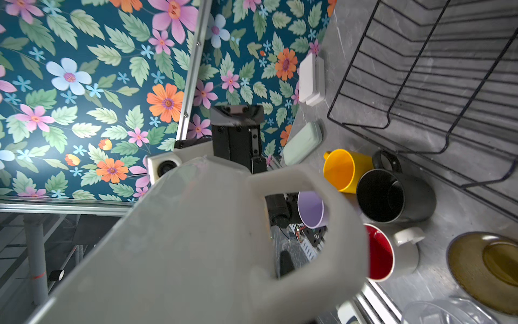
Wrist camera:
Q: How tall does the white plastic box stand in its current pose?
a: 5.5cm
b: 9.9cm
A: a
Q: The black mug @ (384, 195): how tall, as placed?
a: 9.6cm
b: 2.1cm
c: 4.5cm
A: a
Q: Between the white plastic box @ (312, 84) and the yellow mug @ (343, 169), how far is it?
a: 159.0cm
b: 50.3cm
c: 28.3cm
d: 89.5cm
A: c
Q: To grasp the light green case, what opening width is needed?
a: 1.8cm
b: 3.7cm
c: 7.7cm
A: c
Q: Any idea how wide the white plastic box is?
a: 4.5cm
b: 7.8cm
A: b
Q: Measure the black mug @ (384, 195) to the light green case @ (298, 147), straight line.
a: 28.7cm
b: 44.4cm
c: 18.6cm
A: a
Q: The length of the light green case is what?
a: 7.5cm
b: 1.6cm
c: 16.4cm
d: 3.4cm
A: c
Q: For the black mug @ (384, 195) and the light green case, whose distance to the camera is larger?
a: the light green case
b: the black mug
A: a
